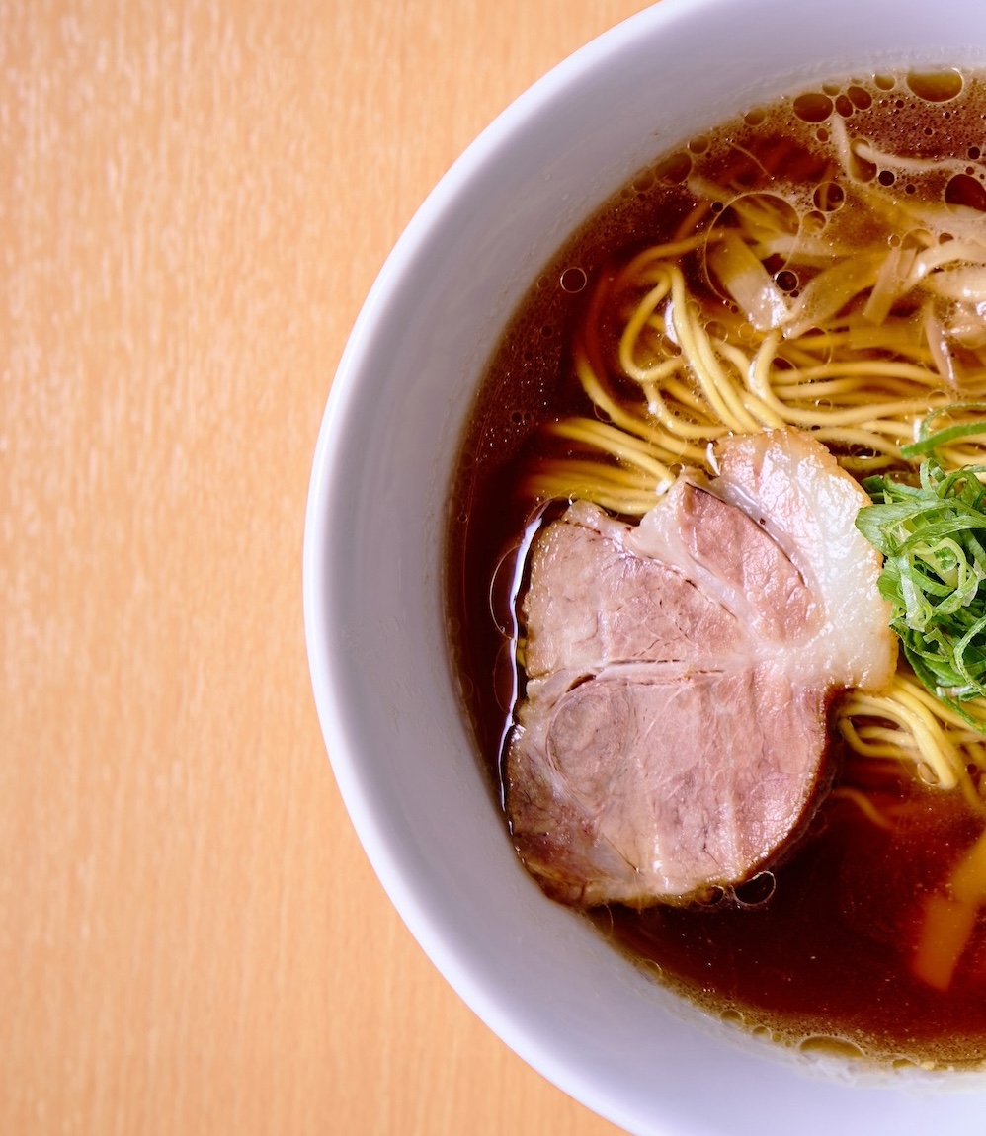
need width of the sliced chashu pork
0.057m

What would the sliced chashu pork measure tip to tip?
0.088m

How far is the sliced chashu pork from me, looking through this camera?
0.276m

